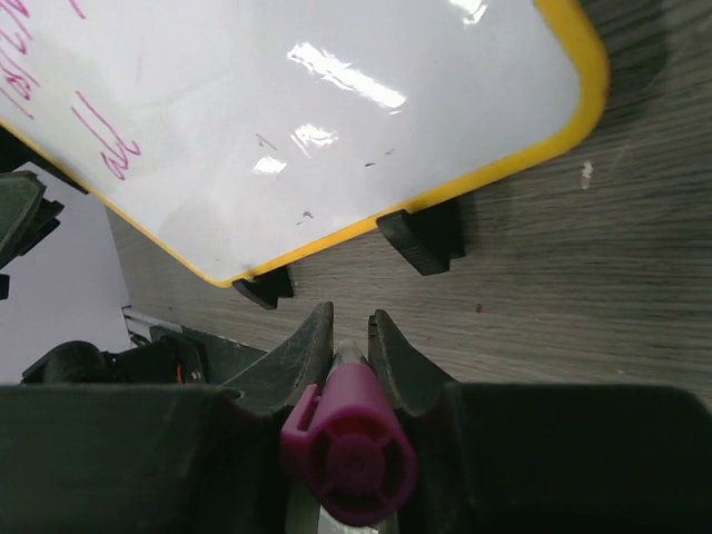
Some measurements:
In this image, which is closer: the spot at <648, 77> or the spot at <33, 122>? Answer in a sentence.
In the comparison between the spot at <648, 77> and the spot at <33, 122>, the closer to the camera is the spot at <648, 77>.

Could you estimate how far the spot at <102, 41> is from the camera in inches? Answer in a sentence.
Along the camera's viewing axis, the spot at <102, 41> is 6.5 in out.

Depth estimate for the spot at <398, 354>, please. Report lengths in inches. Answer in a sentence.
The spot at <398, 354> has a depth from the camera of 4.0 in.

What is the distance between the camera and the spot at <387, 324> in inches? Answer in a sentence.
Along the camera's viewing axis, the spot at <387, 324> is 5.0 in out.

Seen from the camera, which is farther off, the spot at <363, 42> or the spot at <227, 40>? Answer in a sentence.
Depth comparison of the spot at <363, 42> and the spot at <227, 40>: the farther is the spot at <227, 40>.

